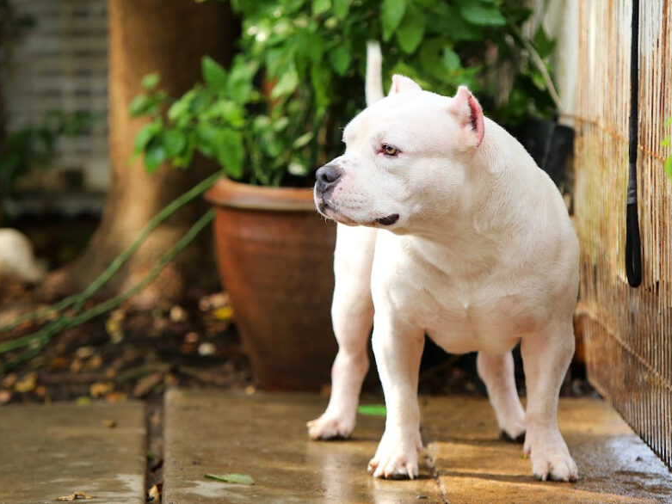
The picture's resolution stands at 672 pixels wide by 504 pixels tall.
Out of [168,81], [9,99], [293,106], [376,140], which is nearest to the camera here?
[376,140]

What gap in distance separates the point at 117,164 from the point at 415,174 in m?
3.68

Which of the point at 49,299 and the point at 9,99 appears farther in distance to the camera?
the point at 9,99

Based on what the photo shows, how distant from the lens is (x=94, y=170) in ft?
29.0

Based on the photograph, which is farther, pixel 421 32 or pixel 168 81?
pixel 168 81

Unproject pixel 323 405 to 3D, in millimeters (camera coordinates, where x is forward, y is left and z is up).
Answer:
(4292, 48, -617)

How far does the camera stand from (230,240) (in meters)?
4.70

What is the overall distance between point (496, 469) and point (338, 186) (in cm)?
115

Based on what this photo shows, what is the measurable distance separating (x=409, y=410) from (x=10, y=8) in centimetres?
671

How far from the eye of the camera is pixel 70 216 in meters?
8.87

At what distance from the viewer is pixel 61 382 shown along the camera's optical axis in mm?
5207

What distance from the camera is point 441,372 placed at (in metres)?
4.98

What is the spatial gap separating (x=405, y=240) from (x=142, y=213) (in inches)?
128

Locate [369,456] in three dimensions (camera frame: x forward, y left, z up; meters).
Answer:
(3.57, -0.11, -0.68)

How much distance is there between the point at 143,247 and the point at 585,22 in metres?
3.01

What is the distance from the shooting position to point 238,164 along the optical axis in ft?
15.1

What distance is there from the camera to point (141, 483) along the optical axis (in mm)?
3350

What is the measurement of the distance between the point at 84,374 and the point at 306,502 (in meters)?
2.48

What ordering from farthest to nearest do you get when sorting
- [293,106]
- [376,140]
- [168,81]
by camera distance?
[168,81]
[293,106]
[376,140]

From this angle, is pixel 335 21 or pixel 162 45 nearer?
pixel 335 21

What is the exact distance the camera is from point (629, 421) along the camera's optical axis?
3.52 meters

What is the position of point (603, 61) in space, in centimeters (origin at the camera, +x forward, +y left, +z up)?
(364, -92, 65)

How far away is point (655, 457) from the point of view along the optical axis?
348cm
